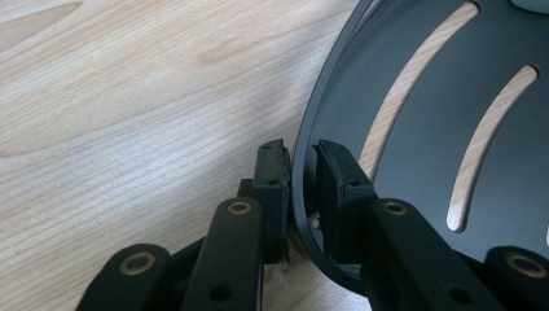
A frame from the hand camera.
- Given 7 centimetres, is the spot at (456, 66) nearer the camera than that?
- no
- Depth to the spot at (367, 112), please.
- It's 12.1 centimetres away.
- Depth to the spot at (447, 71), please.
- About 12.7 centimetres from the camera.
- Is the spot at (196, 20) further away from the camera than the spot at (285, 214)?
- yes
- What's the z-distance of the spot at (166, 160) from the camera?
- Roughly 11.4 centimetres.
- Give me the range from the camera to the spot at (100, 192).
- 11.0 centimetres, roughly.
- Length of the straight line joining the spot at (447, 71) and the spot at (100, 192)?
- That's roughly 15.7 centimetres.
